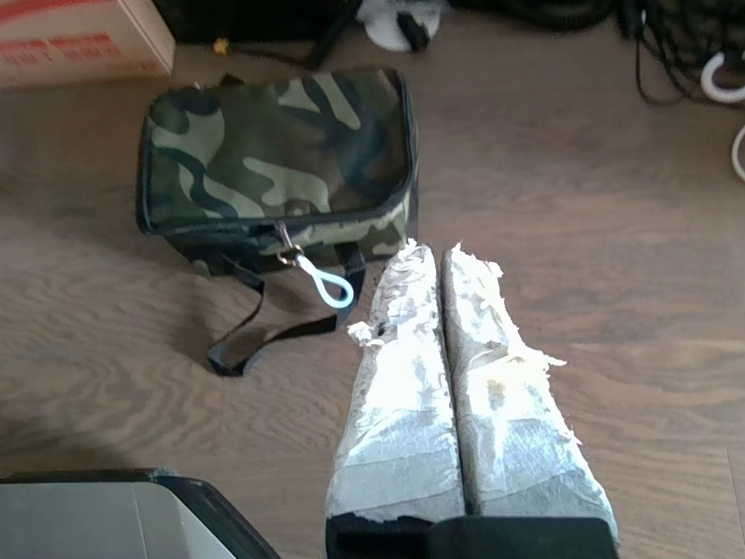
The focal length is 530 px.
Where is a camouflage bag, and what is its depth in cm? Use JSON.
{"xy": [274, 156], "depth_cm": 59.1}
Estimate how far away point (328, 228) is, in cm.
58.0
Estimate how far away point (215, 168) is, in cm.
58.9
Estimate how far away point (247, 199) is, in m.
0.578
